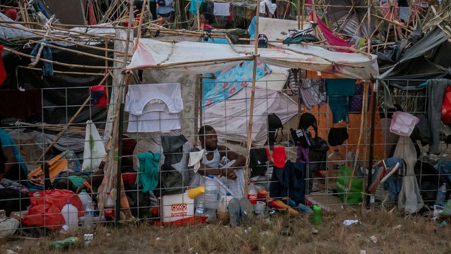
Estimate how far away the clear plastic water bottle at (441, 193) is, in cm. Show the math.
Endpoints: (443, 183), (439, 204)
Actual size ≈ 30.7 cm
Size in pixels = √((443 − 439)² + (204 − 183)²) = 21 px
Focal length ≈ 1010 px
Distance from the camera = focal length × actual size / size in pixels = 1010 × 30.7 / 21 = 1476.5 cm
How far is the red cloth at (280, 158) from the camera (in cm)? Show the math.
Endpoints: (278, 146), (280, 168)
Actual size ≈ 30.9 cm
Size in pixels = √((280 − 278)² + (168 − 146)²) = 22 px
Distance from the camera = focal length × actual size / size in pixels = 1010 × 30.9 / 22 = 1418.6 cm
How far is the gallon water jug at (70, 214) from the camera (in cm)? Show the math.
Endpoints: (67, 201), (73, 230)
Actual size ≈ 36.7 cm
Size in pixels = √((73 − 67)² + (230 − 201)²) = 30 px
Distance from the camera = focal length × actual size / size in pixels = 1010 × 36.7 / 30 = 1235.6 cm
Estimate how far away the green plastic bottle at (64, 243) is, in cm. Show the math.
Endpoints: (50, 247), (79, 239)
Actual size ≈ 34.2 cm
Size in pixels = √((79 − 50)² + (247 − 239)²) = 30 px
Distance from the camera = focal length × actual size / size in pixels = 1010 × 34.2 / 30 = 1151.4 cm
